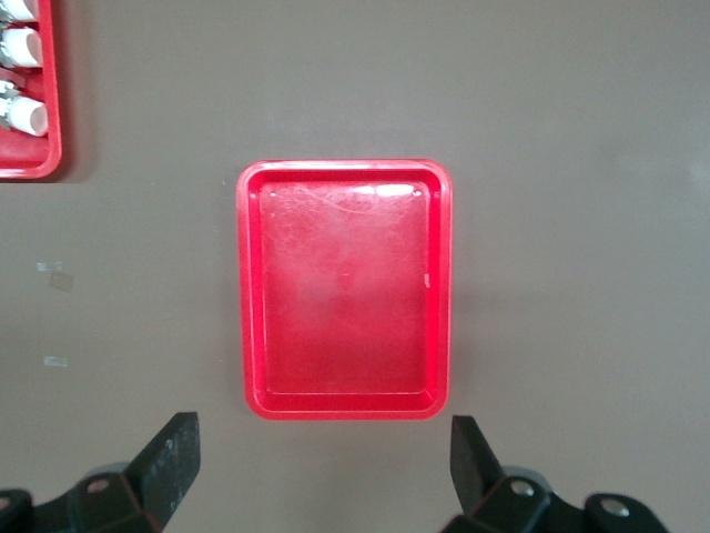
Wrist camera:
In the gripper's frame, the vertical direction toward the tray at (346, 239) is up.
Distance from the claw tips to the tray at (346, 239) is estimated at 41 cm.
